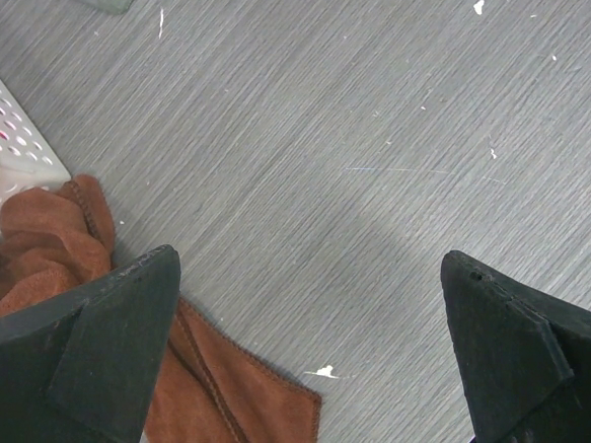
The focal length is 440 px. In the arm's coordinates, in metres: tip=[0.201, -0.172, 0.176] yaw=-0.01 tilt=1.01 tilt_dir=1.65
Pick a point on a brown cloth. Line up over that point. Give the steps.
Brown cloth: at (225, 401)
Where the gripper would land: (346, 257)
Error right in the picture ≈ -0.082 m
Error up in the picture ≈ -0.098 m
Picture right, in the arm's axes = (cos(yaw), sin(yaw)) = (cos(-0.01), sin(-0.01)) = (1.000, -0.010)
Picture up, in the arm's axes = (-sin(yaw), cos(yaw)) = (0.010, 1.000)
Move = error right * picture right + error up * picture up = -0.082 * (1.000, -0.010) + (-0.098) * (0.010, 1.000) = (-0.083, -0.097) m
New position = tip + move = (0.201, -0.172) + (-0.083, -0.097) = (0.118, -0.269) m
Length of the move = sqrt((-0.083)^2 + (-0.097)^2) = 0.128 m
Lined up before moving (within 0.02 m)? 0.128 >= 0.02, so no
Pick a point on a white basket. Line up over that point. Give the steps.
White basket: at (24, 166)
Where the gripper would land: (346, 257)
Error right in the picture ≈ -0.211 m
Error up in the picture ≈ 0.060 m
Picture right, in the arm's axes = (cos(yaw), sin(yaw)) = (cos(-0.01), sin(-0.01)) = (1.000, -0.010)
Picture up, in the arm's axes = (-sin(yaw), cos(yaw)) = (0.010, 1.000)
Move = error right * picture right + error up * picture up = -0.211 * (1.000, -0.010) + 0.060 * (0.010, 1.000) = (-0.210, 0.062) m
New position = tip + move = (0.201, -0.172) + (-0.210, 0.062) = (-0.009, -0.110) m
Length of the move = sqrt((-0.210)^2 + 0.062^2) = 0.219 m
Lined up before moving (within 0.02 m)? 0.219 >= 0.02, so no
